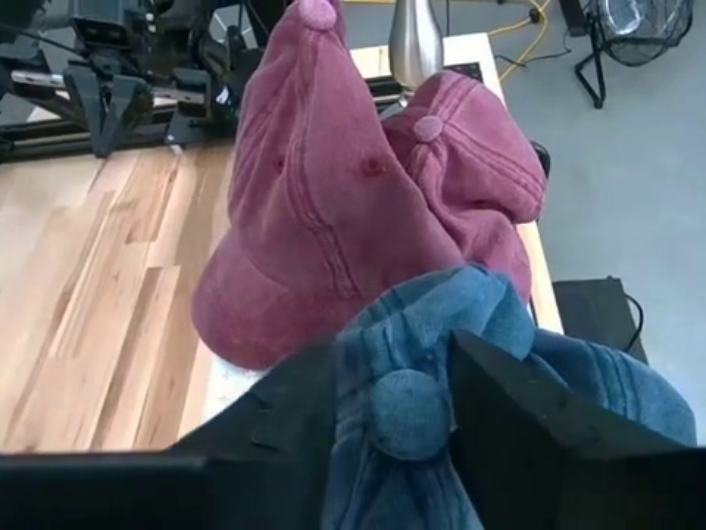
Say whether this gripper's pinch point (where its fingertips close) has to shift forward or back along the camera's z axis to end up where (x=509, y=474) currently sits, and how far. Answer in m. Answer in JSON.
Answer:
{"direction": "back", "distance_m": 0.036}

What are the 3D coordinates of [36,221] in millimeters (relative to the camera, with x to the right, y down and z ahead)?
(-437, -60, 651)

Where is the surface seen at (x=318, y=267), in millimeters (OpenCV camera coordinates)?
(-18, 1, 246)

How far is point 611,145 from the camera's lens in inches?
67.49

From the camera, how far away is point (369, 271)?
0.766ft

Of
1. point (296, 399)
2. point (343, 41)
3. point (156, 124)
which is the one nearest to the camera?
point (296, 399)

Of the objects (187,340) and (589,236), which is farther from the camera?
(589,236)

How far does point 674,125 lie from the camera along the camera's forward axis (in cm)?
171.7

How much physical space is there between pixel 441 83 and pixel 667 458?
269mm

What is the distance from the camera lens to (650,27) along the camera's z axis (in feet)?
5.621

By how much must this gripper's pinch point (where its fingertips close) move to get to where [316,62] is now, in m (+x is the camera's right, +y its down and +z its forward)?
(-0.026, -0.103, 0.090)

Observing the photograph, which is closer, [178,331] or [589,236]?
[178,331]

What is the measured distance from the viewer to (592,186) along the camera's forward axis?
1.621 meters

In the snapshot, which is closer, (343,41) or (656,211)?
(343,41)

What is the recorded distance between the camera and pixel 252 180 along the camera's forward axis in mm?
245

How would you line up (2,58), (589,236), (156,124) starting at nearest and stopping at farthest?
1. (2,58)
2. (156,124)
3. (589,236)

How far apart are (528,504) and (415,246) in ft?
0.507

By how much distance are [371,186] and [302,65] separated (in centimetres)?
6.0

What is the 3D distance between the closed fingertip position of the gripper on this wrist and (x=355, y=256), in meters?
0.124

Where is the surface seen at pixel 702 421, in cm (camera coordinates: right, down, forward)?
(85.7, 38.4, 115.5)

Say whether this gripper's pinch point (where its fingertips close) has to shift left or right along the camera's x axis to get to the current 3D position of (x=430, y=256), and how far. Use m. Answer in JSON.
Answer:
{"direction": "right", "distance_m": 0.025}

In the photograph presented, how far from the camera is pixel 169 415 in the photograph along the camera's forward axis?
45.8 cm

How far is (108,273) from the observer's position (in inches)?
22.73

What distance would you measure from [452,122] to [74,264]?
52.9 cm

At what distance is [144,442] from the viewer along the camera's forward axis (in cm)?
44.6

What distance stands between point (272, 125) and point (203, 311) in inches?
5.88

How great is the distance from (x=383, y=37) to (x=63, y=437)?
7.603ft
